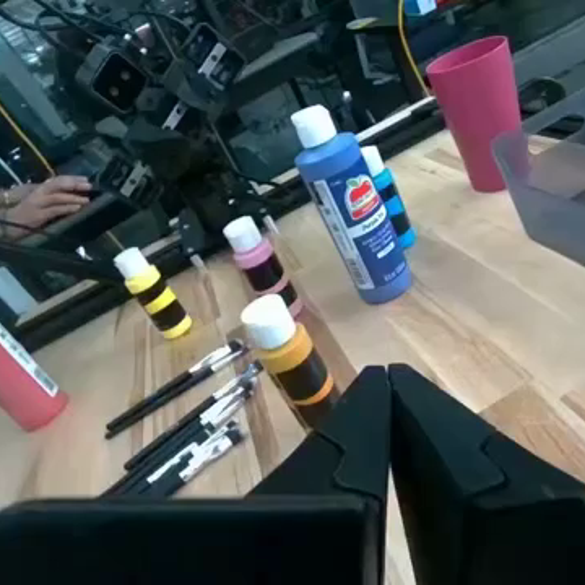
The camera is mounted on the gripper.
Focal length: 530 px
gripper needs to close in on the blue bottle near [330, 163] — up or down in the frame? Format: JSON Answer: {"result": "up"}
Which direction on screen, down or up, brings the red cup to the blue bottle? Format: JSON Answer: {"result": "down"}
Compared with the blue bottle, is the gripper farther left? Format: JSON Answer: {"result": false}
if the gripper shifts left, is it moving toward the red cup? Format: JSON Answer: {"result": false}
